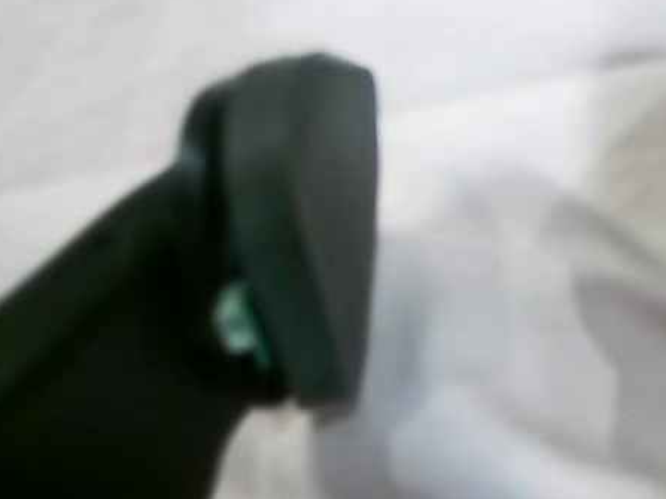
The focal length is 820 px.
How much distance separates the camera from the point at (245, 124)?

Roughly 3 in.

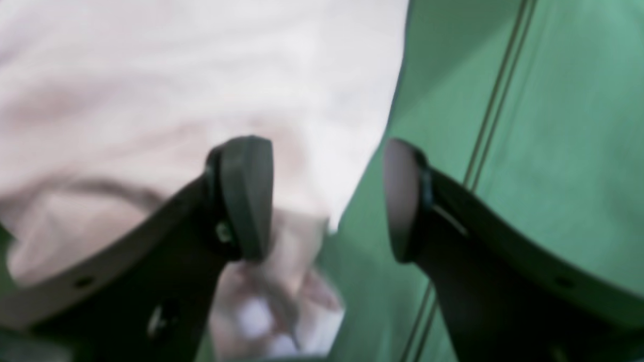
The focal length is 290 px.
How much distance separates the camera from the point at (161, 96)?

Roughly 7 in.

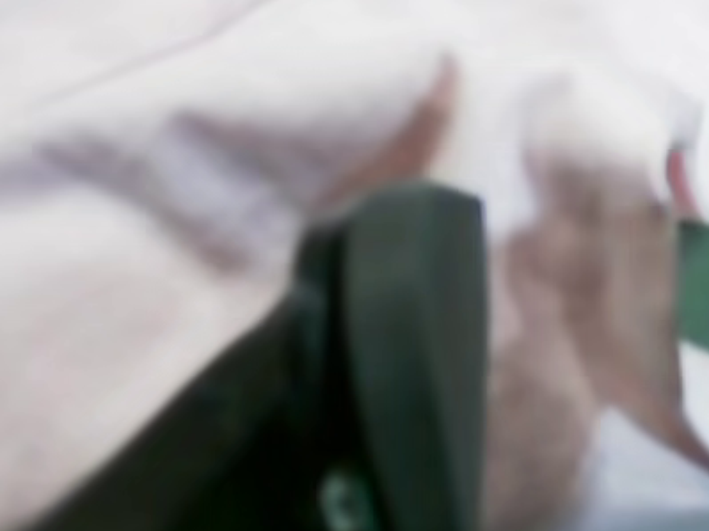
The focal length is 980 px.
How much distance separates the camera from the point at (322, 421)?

Roughly 4 in.

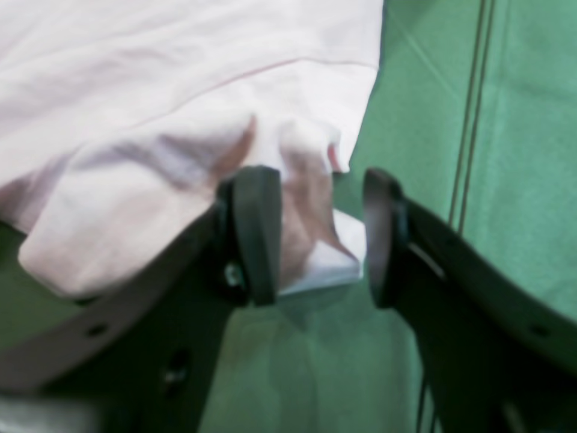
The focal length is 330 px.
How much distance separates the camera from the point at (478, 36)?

Roughly 8 in.

